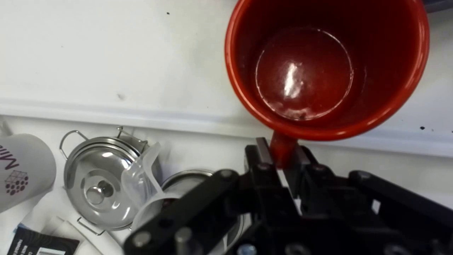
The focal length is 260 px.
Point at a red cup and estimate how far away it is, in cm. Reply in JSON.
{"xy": [304, 74], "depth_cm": 17.3}
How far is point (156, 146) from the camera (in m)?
0.26
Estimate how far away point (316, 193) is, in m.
0.11
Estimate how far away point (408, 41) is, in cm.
12.0
